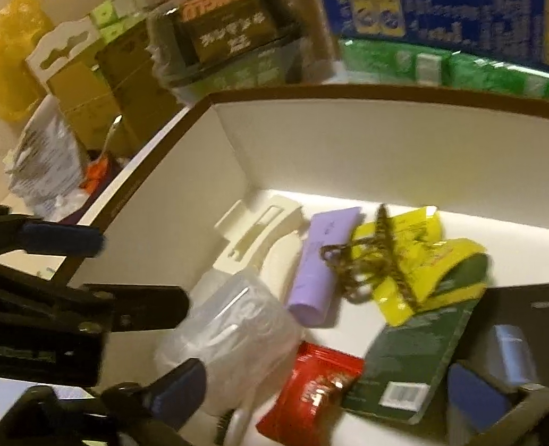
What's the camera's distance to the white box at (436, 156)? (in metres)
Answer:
0.269m.
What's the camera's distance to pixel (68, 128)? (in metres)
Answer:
1.038m.
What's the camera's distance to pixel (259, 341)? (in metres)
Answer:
0.232m.
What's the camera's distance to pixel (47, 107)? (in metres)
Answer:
0.952m.
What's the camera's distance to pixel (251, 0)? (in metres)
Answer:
0.431m.
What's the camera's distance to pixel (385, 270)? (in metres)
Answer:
0.267m.
